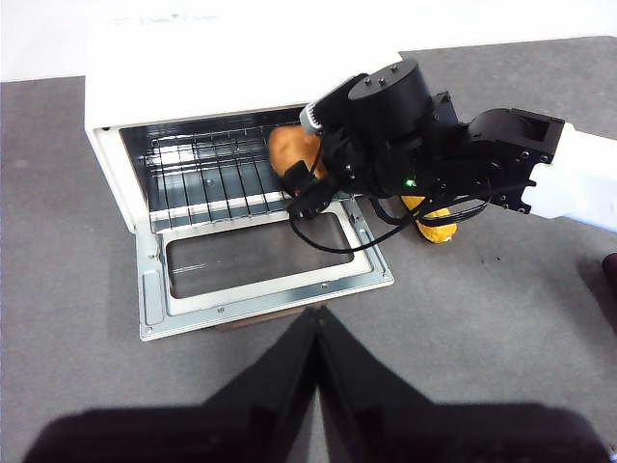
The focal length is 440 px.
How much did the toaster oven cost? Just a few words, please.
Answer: Can't tell from the photo.
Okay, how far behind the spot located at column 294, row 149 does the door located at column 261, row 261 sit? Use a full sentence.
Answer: The distance from the camera to the door located at column 261, row 261 exceeds that to the spot located at column 294, row 149 by 9.7 centimeters.
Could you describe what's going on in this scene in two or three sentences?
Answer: A toaster oven sits on a grey surface with its door open, showing a wire rack inside. A black robot gripper on an arm reaches in from the right, next to a rounded orange-brown object at the oven's opening. Something yellow lies on the surface behind the gripper, and a dark, blurry shape fills the bottom edge of the view.
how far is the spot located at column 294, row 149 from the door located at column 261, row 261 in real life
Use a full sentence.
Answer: The door located at column 261, row 261 and the spot located at column 294, row 149 sit about 17.0 centimeters from each other.
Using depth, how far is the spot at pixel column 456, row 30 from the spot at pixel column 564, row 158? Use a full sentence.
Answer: Measured in 3D, the distance from the spot at pixel column 456, row 30 to the spot at pixel column 564, row 158 is 72.1 centimeters.
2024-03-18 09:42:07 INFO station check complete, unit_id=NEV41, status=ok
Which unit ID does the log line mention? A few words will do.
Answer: NEV41
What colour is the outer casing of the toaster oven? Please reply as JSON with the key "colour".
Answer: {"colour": "white"}
